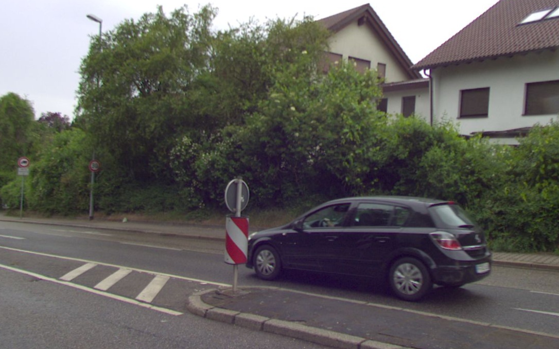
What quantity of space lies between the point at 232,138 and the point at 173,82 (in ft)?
12.7

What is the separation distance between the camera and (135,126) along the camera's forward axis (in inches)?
877

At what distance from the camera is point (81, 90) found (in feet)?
79.1

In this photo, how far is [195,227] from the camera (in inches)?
830

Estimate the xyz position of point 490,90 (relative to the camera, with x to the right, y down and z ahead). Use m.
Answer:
(9.59, -3.74, 23.51)

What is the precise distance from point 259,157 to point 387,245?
12.1 m

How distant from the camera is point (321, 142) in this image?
16.6 meters

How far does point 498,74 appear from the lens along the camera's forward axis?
76.1 feet

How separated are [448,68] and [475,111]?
2.73 meters

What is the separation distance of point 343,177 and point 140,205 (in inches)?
462

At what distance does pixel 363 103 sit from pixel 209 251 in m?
6.94

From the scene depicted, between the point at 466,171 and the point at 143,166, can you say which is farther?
the point at 143,166

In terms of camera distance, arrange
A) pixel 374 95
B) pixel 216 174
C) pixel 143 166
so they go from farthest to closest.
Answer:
pixel 143 166, pixel 216 174, pixel 374 95

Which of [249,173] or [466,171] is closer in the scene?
[466,171]

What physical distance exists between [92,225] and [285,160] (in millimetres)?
10245

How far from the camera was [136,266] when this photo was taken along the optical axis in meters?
10.2

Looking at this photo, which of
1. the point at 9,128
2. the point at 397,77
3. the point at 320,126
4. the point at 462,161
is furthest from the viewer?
the point at 9,128

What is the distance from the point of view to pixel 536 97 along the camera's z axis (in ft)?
71.9

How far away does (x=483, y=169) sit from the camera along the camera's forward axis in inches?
571

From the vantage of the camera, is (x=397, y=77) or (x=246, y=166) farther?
(x=397, y=77)

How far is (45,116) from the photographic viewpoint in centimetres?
5947

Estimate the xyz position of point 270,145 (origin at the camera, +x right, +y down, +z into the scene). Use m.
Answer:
(-0.33, -0.98, 17.65)

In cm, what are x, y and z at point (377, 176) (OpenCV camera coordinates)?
(331, 6, 1740)
